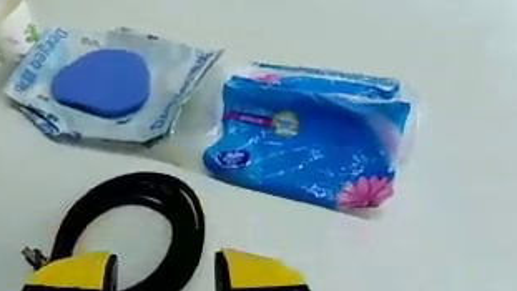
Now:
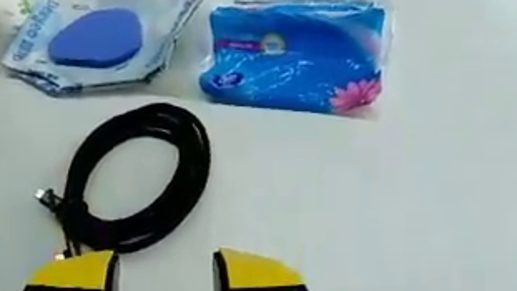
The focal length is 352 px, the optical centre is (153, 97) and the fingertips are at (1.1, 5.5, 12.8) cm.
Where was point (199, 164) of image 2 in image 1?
[193, 245]
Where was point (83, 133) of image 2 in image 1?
[78, 191]
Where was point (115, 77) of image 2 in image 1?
[116, 132]
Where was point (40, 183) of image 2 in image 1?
[29, 238]
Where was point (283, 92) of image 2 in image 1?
[289, 180]
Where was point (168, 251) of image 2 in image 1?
out of view
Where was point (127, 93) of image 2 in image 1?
[126, 153]
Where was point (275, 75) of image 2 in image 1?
[283, 159]
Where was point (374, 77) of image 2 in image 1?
[387, 176]
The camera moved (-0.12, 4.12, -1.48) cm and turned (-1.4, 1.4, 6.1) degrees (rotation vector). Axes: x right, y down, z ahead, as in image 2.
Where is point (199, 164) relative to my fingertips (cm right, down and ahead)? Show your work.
Match in image 1: (193, 245)
Lens distortion: too large to triangulate
Depth ≈ 20.8 cm
Right of the camera = (x - centre x) * depth / focal length = (199 - 153) * 20.8 / 352 = 2.7 cm
Down from the camera = (y - centre y) * depth / focal length = (164 - 97) * 20.8 / 352 = 4.0 cm
From the fingertips = (right, down, depth) - fingertips = (2.7, 4.0, 20.8) - (1.1, 5.5, 12.8) = (1.6, -1.5, 8.0) cm
Between the fingers? no
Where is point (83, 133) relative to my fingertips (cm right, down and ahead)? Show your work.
Match in image 1: (78, 191)
Lens distortion: small
With the camera's turn undone = (78, 191) rotated by (1.4, -1.4, -6.1) degrees = (79, 190)
Disparity in y = 190 - 133 = 57 px
Pixels from centre = 190 - 97 = 93 px
Depth = (focal length * move down - pixels from centre * move ahead) / disparity = (352 * 4.12 - 93 * (-1.48)) / 57 = (1450.24 - (-137.64)) / 57 = 1587.88 / 57 = 27.9 cm
Right of the camera = (x - centre x) * depth / focal length = (83 - 153) * 27.9 / 352 = -5.5 cm
Down from the camera = (y - centre y) * depth / focal length = (133 - 97) * 27.9 / 352 = 2.9 cm
From the fingertips = (right, down, depth) - fingertips = (-5.5, 2.9, 27.9) - (1.1, 5.5, 12.8) = (-6.6, -2.6, 15.1) cm
Between the fingers? no
